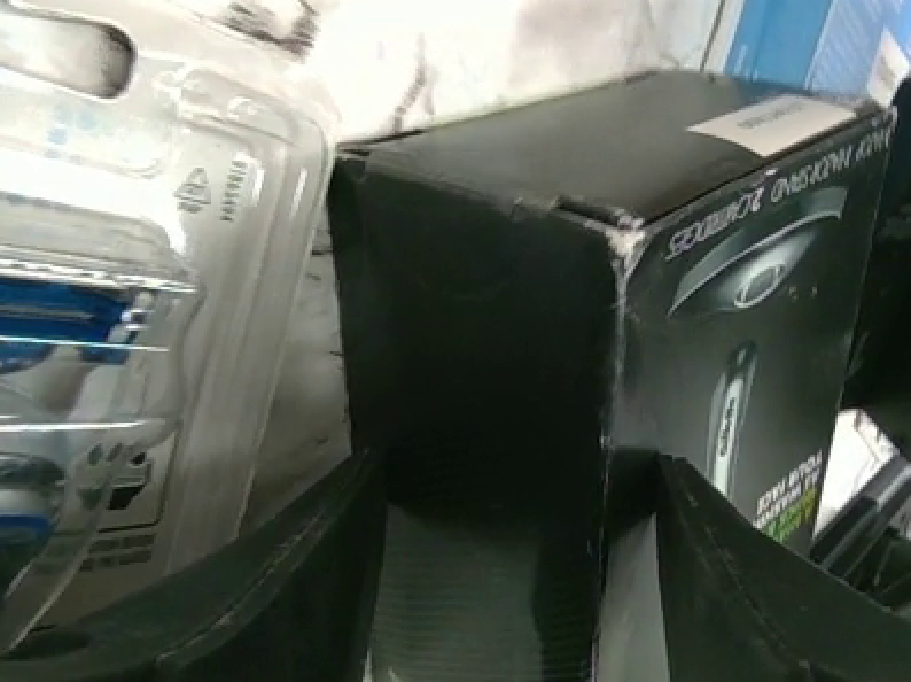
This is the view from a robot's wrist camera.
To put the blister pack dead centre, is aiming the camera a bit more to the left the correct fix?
Yes
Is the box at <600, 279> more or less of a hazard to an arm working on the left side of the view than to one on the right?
Less
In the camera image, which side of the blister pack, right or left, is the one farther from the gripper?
Left
